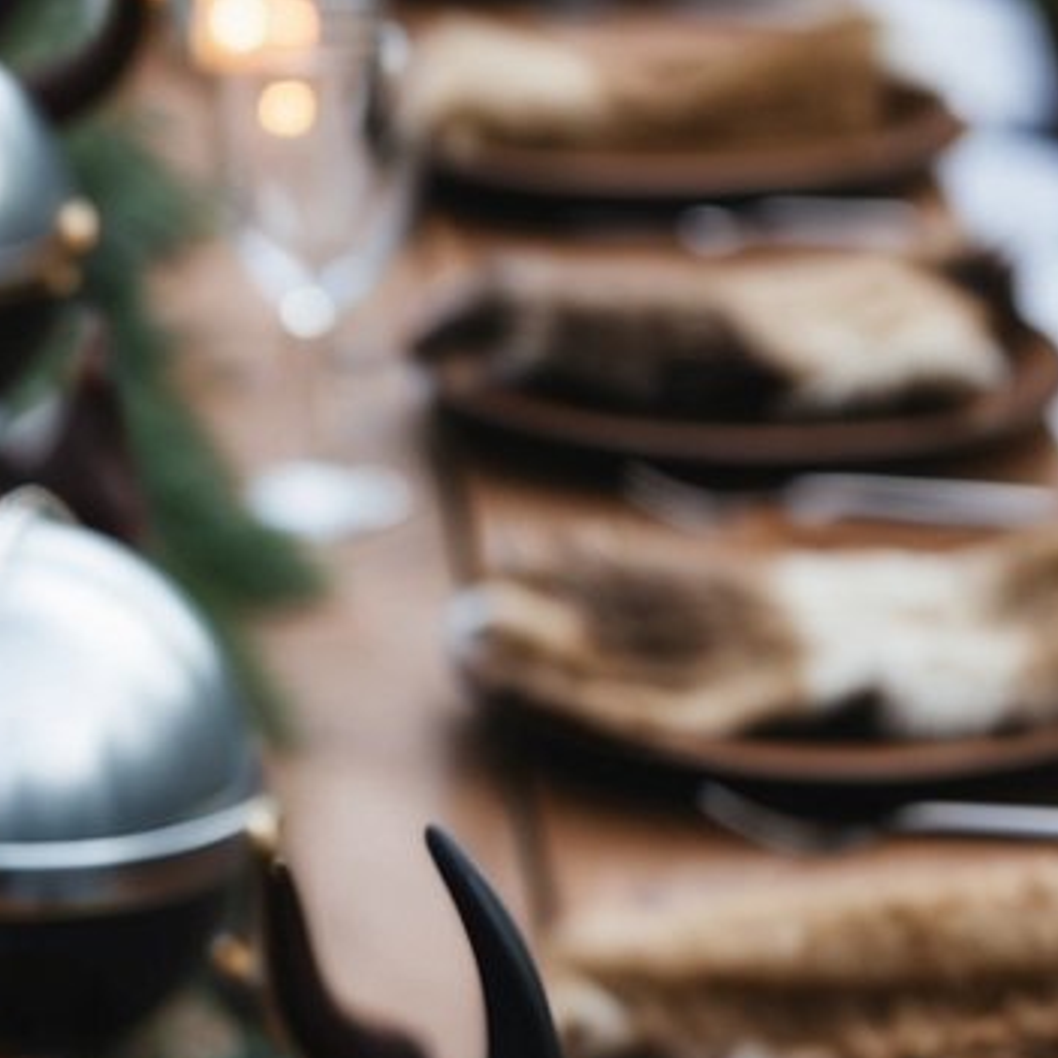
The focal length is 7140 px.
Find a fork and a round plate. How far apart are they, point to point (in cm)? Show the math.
Fork: at (842, 501), depth ≈ 277.2 cm
Round plate: at (755, 438), depth ≈ 281.2 cm
Gap in the image plane ≈ 4.0 cm
Depth gap = 281.2 - 277.2 = 4.0 cm
Distance = √(gap in the image plane² + depth gap²) = √(4.0² + 4.0²) = 5.7 cm
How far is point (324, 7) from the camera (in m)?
2.91
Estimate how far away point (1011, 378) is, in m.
2.88
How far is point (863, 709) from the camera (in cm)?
252.7
